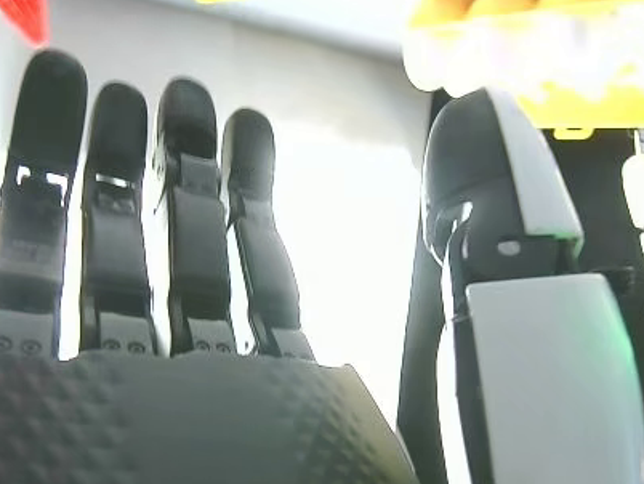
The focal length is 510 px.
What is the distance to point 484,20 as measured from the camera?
1.026ft

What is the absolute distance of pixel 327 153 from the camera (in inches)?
19.75

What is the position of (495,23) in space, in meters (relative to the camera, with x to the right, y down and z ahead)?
(0.099, -0.124, 0.311)

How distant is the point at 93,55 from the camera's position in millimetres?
372

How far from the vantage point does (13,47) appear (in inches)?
13.91

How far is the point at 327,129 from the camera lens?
0.499 metres

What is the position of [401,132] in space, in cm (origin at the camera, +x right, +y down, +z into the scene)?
(8.1, -11.1, 54.9)

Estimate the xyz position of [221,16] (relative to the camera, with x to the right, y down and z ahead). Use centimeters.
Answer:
(-8.1, -18.0, 42.9)

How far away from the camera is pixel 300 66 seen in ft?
1.564

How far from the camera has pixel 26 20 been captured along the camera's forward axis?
0.219 m

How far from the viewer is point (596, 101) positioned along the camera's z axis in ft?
1.334

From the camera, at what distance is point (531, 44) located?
31.4cm

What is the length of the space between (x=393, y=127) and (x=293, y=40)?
136 mm
